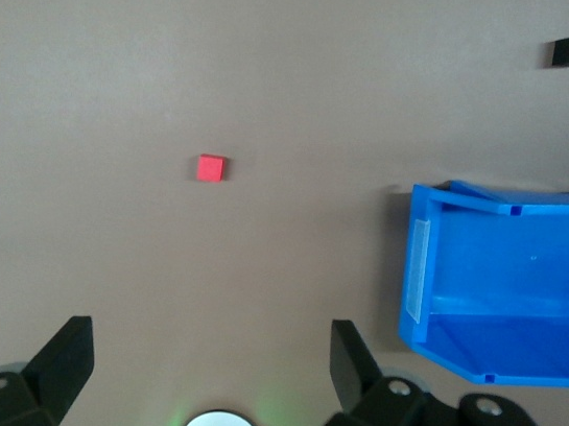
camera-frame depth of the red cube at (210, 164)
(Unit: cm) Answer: 60
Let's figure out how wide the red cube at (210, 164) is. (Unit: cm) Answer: 4
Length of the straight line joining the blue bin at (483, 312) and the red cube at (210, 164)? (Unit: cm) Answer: 51
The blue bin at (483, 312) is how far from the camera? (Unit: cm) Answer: 66
